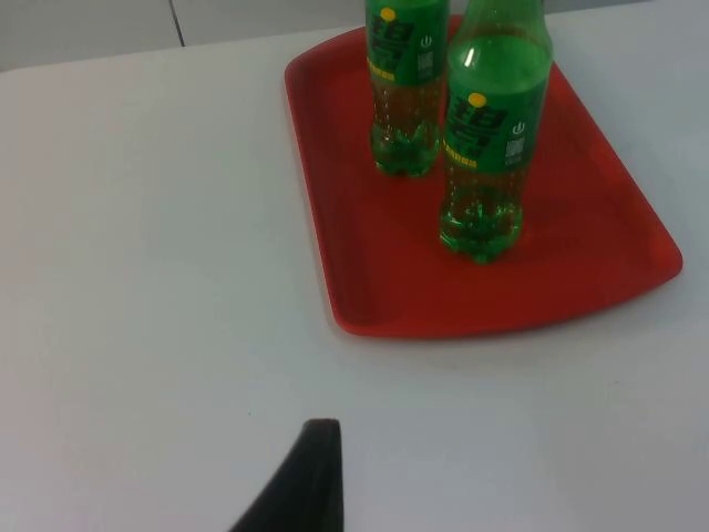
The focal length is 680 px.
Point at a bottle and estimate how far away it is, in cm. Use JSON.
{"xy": [501, 52], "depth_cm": 38.3}
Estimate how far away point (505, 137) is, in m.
0.417
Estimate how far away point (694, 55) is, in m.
0.674
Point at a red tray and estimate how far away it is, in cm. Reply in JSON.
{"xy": [594, 248], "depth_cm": 51.6}
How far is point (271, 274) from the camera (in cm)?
51.6
